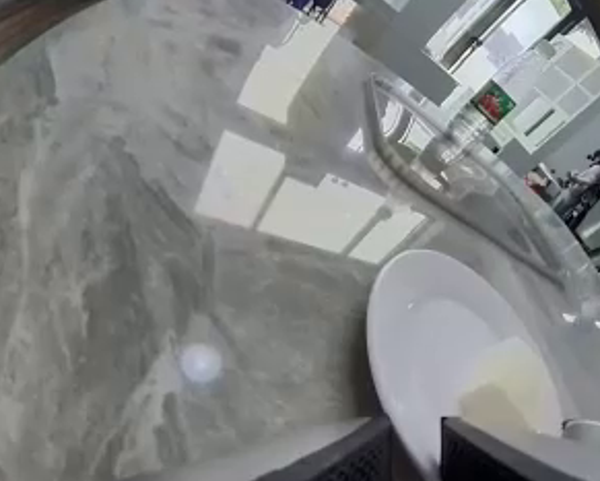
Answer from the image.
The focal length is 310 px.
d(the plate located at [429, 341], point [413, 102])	43.2 centimetres
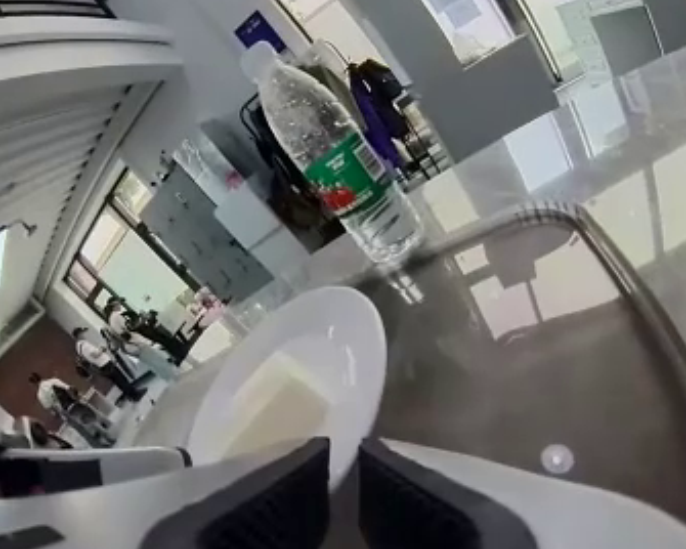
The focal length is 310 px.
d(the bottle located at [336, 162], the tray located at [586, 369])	21.9 centimetres
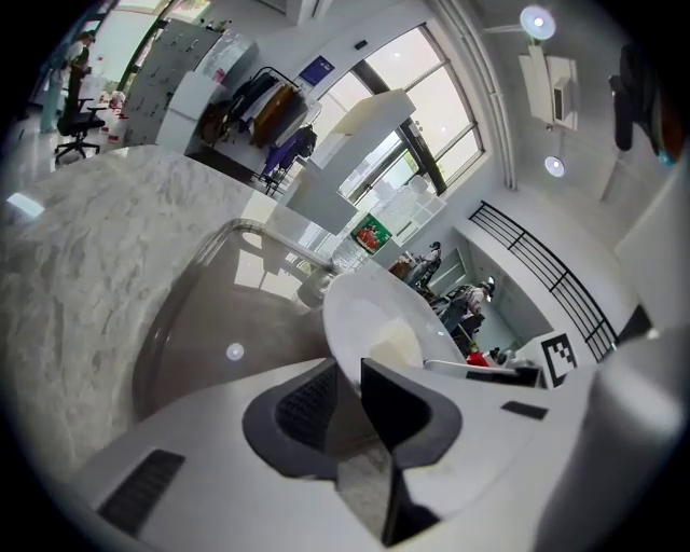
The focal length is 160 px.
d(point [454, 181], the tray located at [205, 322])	510.6 centimetres
